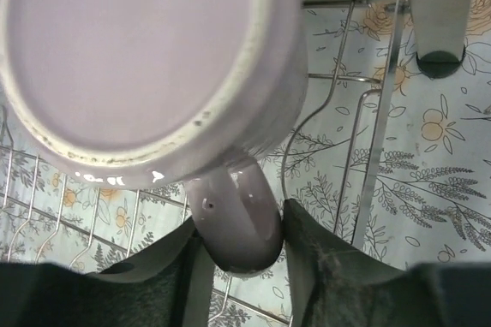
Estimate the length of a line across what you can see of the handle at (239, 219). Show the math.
Actual span ~ 2.8 cm
Opposite edges: (201, 235), (276, 204)
Span in pixels = sqrt((276 - 201)**2 + (235 - 204)**2) = 81 px
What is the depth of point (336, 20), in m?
0.21
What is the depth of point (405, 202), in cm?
18.6
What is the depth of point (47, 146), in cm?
9.5
